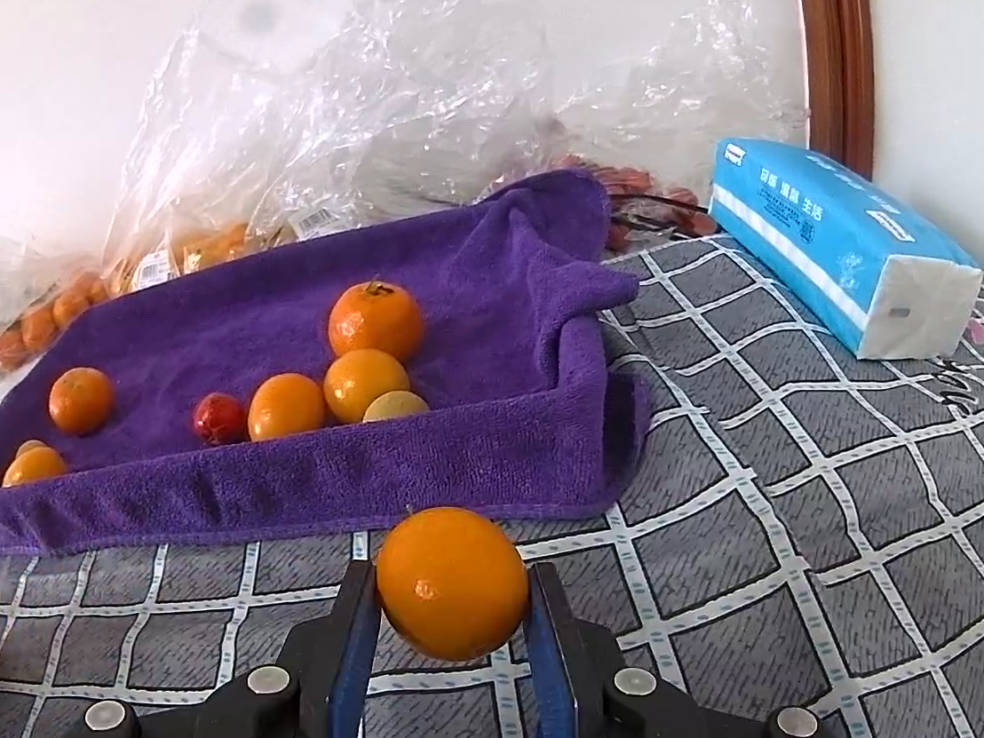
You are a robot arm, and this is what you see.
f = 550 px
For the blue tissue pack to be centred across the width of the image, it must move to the left.
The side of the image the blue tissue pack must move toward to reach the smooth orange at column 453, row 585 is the left.
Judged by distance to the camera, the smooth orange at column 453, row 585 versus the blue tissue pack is closer.
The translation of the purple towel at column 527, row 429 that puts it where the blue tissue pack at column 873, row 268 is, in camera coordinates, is 0.149 m to the right, 0.067 m up and 0.004 m forward.
